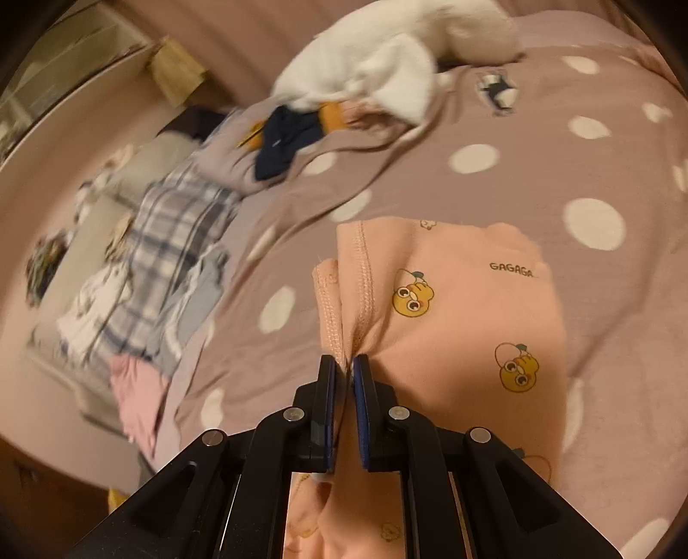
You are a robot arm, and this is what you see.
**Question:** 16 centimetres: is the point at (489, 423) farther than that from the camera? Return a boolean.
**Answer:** false

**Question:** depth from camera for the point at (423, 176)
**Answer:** 32.9 centimetres

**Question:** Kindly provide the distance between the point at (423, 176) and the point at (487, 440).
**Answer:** 34.8 centimetres

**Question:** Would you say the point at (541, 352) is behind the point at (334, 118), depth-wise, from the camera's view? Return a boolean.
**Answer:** false

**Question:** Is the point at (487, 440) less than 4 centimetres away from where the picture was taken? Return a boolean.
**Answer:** false

